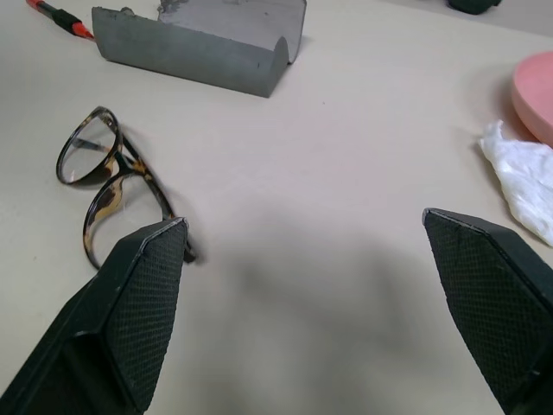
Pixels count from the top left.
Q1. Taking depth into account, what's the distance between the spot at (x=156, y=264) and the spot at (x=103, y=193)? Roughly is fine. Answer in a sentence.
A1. The 3D distance between the spot at (x=156, y=264) and the spot at (x=103, y=193) comes to 11 cm.

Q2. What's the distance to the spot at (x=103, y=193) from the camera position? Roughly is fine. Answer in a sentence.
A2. In camera coordinates, the spot at (x=103, y=193) has a depth of 17 cm.

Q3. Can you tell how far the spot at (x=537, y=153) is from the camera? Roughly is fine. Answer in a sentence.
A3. Measured from the camera, the spot at (x=537, y=153) is 22 cm away.

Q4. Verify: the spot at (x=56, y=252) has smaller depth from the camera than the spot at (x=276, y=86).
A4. yes

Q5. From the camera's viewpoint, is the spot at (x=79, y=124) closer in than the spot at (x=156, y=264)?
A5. no

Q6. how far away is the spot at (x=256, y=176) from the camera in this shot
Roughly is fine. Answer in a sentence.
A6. Measured from the camera, the spot at (x=256, y=176) is 21 cm away.

